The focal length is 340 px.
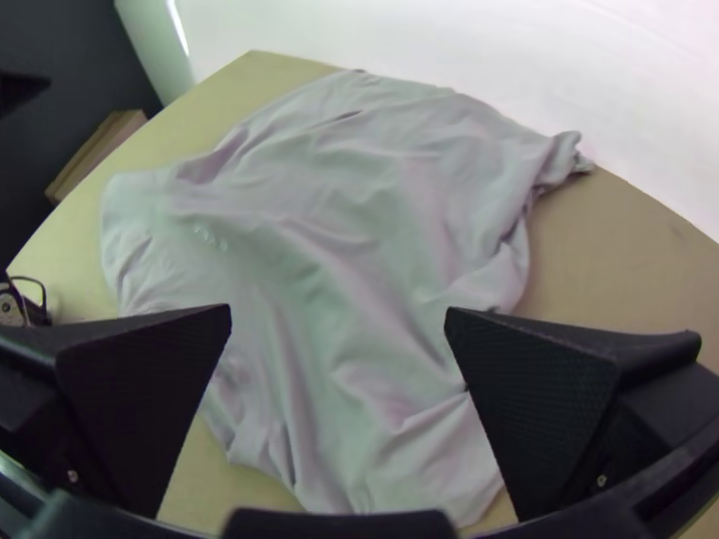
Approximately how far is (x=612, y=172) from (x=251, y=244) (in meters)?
0.506

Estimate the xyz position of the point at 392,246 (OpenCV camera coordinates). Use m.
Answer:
(0.034, -0.023, 0.344)

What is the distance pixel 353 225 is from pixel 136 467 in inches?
12.78

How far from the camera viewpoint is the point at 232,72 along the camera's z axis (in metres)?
0.599

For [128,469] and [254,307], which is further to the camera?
[254,307]

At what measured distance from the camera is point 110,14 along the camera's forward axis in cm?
87.1

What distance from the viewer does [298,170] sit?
1.364ft

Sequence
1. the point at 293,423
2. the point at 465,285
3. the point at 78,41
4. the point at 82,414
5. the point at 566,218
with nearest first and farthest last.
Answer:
the point at 82,414, the point at 293,423, the point at 465,285, the point at 566,218, the point at 78,41

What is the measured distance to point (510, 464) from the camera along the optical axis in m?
0.072

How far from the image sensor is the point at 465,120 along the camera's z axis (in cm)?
44.5

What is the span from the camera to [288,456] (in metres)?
0.262

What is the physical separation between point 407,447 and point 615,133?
0.461 meters

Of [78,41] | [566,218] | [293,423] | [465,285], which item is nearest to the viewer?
[293,423]

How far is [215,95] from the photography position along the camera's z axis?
55.6 cm

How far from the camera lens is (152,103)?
1322 millimetres

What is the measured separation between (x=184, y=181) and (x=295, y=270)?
0.705ft

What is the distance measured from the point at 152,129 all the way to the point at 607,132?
772mm

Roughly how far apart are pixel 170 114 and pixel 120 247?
12.55 inches

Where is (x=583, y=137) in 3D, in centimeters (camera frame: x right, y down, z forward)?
(32.6, -17.6, 38.8)

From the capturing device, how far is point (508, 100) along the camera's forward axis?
0.426 m

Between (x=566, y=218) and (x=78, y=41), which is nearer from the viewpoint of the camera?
(x=566, y=218)

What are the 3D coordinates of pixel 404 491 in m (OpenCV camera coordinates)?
(0.040, 0.185, 0.239)

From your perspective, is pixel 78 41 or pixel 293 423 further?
pixel 78 41
